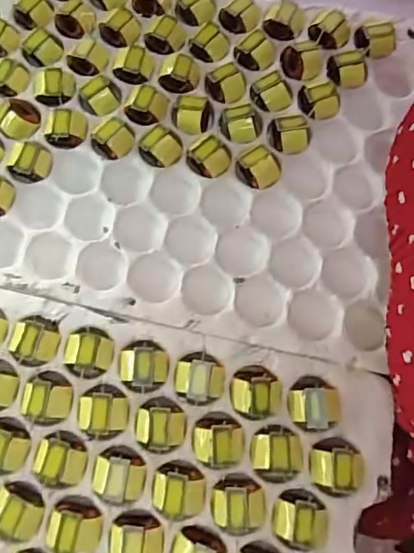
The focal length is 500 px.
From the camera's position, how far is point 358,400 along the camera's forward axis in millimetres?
353

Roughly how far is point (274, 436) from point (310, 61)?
0.903 feet

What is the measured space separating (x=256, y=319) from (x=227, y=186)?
3.88 inches

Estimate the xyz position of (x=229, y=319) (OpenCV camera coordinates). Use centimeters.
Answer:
(1.4, 2.5, 35.7)

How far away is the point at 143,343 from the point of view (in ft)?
1.166

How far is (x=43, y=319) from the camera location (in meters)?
0.349

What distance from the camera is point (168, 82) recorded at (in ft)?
1.246

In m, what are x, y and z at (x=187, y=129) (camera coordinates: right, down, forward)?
(-0.016, -0.117, 0.377)

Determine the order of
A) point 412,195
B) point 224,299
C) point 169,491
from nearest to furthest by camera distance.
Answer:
point 412,195 → point 169,491 → point 224,299

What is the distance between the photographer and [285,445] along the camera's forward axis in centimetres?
33.4

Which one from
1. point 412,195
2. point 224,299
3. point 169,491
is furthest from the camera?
point 224,299

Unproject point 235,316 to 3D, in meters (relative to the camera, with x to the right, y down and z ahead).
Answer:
(0.018, 0.023, 0.357)

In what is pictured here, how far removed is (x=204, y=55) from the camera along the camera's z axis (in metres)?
0.386

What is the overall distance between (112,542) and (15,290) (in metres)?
0.168

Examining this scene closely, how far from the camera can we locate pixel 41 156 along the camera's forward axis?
1.184ft

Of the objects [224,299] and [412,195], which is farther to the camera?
[224,299]

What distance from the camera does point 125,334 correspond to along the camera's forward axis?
35.1cm

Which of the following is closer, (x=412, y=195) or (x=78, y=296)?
(x=412, y=195)

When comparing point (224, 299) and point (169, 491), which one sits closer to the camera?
point (169, 491)

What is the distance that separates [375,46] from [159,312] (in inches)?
10.65

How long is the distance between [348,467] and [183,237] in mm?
181

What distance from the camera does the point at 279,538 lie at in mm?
336

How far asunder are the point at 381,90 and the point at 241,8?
132 mm
